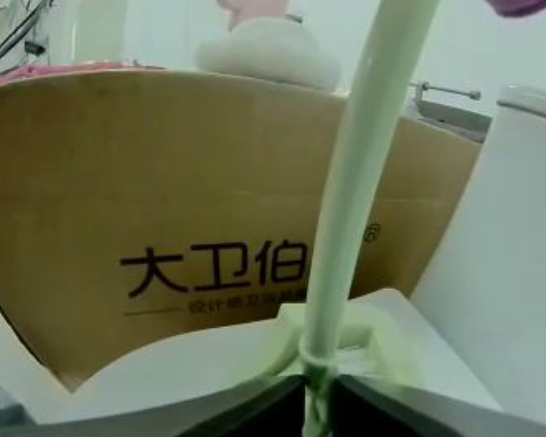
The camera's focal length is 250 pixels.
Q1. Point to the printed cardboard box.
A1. (x=165, y=223)

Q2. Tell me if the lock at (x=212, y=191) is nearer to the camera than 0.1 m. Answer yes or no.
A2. I can't find the lock in this picture.

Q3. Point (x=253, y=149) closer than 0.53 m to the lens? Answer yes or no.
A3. yes

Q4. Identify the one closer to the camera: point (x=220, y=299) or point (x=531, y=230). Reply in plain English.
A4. Point (x=531, y=230) is nearer.

